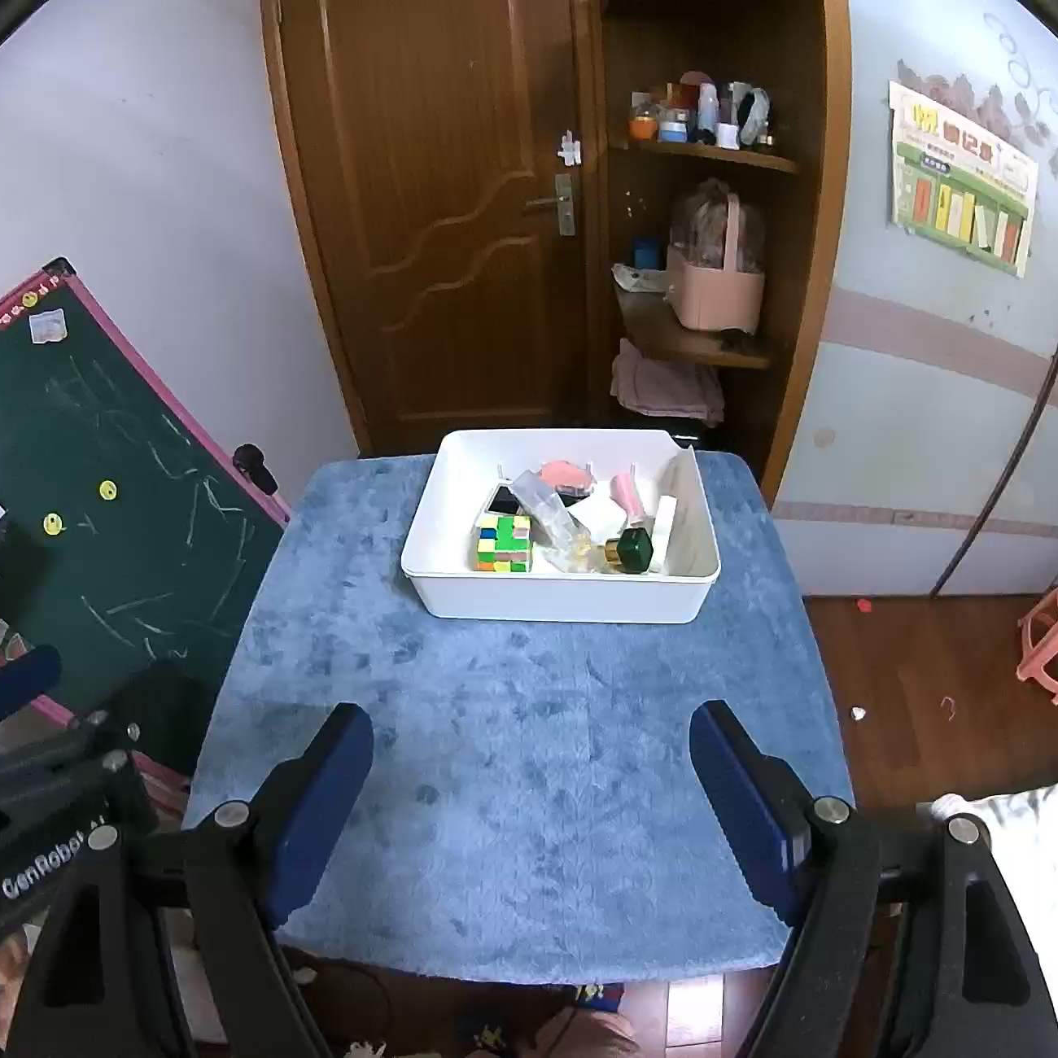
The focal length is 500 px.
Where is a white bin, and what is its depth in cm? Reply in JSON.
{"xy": [465, 475], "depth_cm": 62.9}
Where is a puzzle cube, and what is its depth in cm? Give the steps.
Position in the image: (505, 534)
Edges: (476, 542), (530, 542)
Apparent size = 530 - 476 = 54 px
Actual size ≈ 5.5 cm
Depth = focal length * actual size / apparent size = 500 * 5.5 / 54 = 50.9 cm
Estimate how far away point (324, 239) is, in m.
1.126
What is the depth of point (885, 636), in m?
1.155
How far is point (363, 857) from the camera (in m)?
0.360
